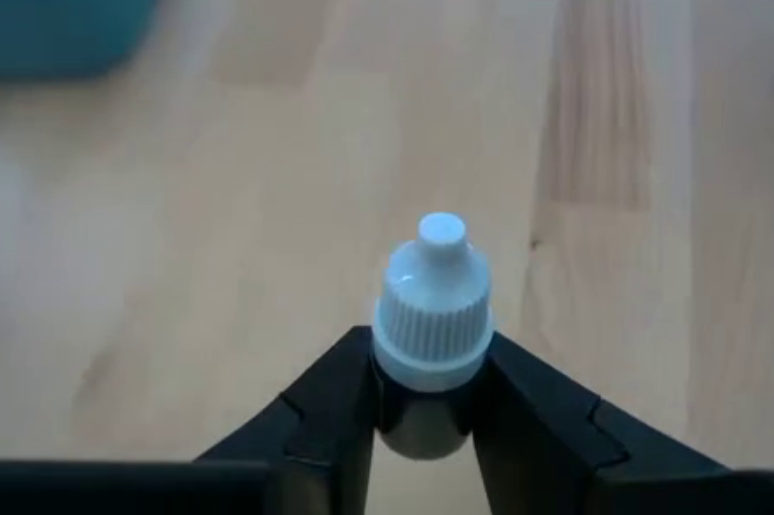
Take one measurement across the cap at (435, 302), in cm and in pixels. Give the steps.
Real size ~ 1.5 cm
Endpoints: (377, 302), (487, 302)
Size in pixels = 487 - 377 = 110 px
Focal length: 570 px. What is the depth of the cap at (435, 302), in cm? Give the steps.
Depth = focal length * real size / size in pixels = 570 * 1.5 / 110 = 7.8 cm
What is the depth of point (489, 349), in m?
0.09
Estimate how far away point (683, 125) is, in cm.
18.7
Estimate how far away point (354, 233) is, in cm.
19.5
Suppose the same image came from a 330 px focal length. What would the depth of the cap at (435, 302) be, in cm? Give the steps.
Depth = focal length * real size / size in pixels = 330 * 1.5 / 110 = 4.5 cm
